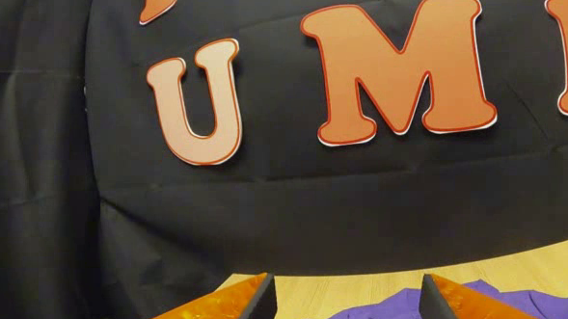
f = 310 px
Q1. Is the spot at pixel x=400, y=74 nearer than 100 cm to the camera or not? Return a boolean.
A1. true

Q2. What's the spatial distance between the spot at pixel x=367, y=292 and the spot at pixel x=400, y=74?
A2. It comes to 56.5 cm.

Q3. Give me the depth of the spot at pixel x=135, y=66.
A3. Around 84.3 cm.

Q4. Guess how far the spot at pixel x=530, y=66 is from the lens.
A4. 44.3 cm from the camera.

